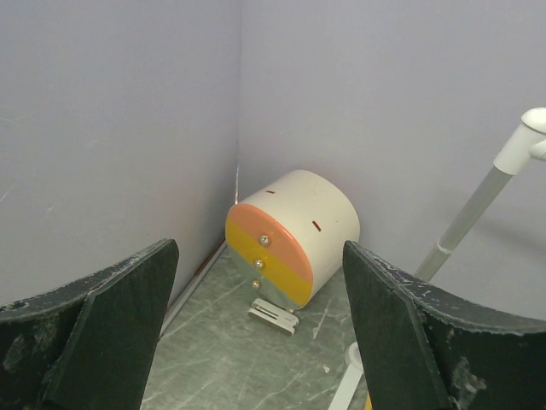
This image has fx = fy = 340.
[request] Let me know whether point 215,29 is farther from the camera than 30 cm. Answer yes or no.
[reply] yes
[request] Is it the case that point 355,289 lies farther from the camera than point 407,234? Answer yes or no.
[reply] no
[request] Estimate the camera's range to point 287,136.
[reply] 69.8 cm
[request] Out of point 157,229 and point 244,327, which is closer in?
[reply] point 157,229
